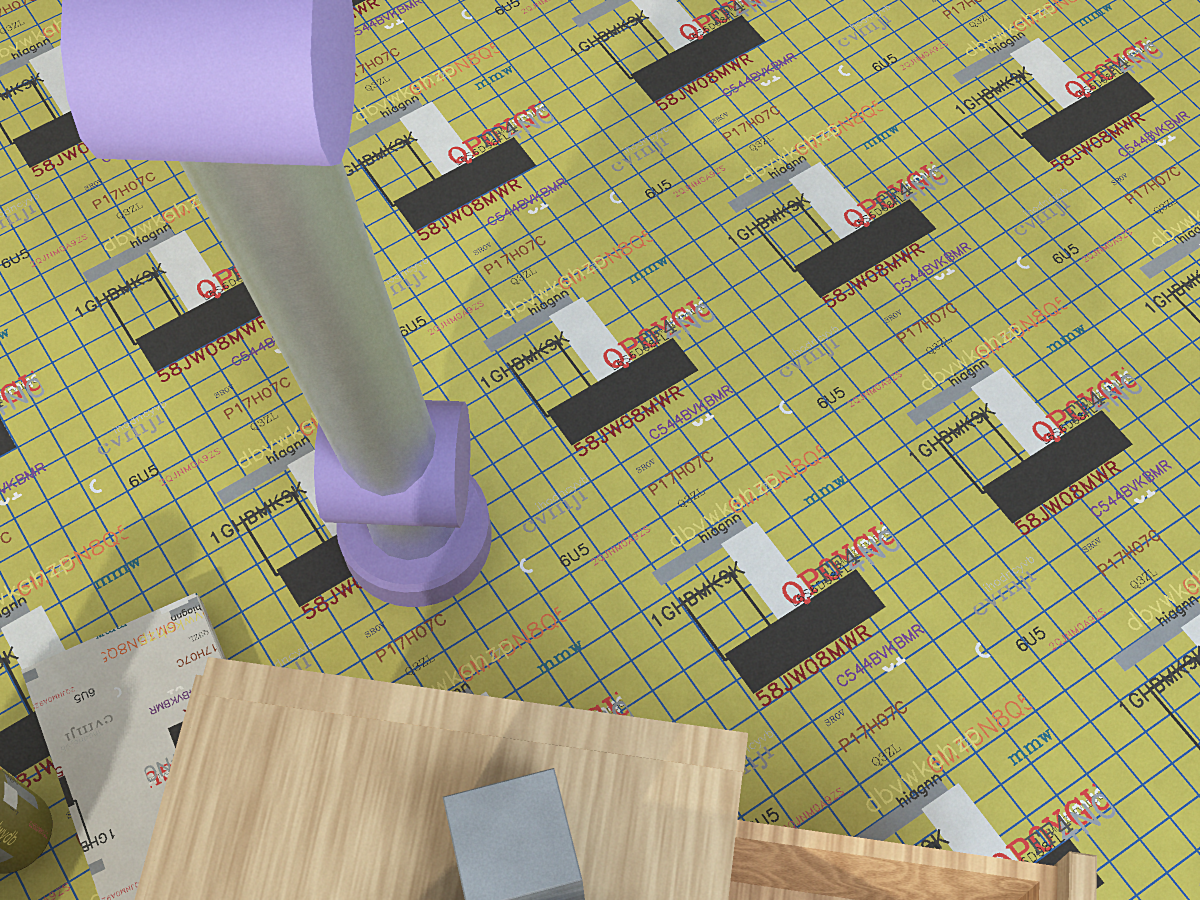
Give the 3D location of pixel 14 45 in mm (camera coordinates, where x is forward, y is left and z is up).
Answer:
(1298, 474, 327)

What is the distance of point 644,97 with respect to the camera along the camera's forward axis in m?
1.264

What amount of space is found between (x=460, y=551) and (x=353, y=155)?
0.364 meters

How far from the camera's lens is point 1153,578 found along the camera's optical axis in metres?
1.077

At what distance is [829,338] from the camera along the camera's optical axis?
1.164 m

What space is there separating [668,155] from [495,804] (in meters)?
0.696

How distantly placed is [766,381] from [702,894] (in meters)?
0.524

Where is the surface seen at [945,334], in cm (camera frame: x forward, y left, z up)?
(116.4, -25.1, 8.4)

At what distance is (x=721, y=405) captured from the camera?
1141 mm

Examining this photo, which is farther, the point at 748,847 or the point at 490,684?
the point at 490,684

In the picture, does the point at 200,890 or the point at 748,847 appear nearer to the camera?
the point at 200,890

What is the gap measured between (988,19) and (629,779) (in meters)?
0.820

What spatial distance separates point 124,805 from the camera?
1.001m

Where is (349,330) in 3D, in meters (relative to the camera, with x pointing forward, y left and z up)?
(0.741, 0.116, 0.055)

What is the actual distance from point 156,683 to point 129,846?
0.105m

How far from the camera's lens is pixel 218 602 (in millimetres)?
1080

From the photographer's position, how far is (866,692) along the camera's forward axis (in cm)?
104.5

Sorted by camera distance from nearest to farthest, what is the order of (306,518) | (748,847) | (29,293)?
1. (748,847)
2. (306,518)
3. (29,293)

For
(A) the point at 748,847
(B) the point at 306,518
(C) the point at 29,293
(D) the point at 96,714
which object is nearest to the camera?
(A) the point at 748,847

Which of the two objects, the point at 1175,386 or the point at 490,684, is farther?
the point at 1175,386

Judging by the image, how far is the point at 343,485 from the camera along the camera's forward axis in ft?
3.137

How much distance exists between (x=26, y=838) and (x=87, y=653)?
0.127 m

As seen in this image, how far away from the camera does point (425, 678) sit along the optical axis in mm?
1054
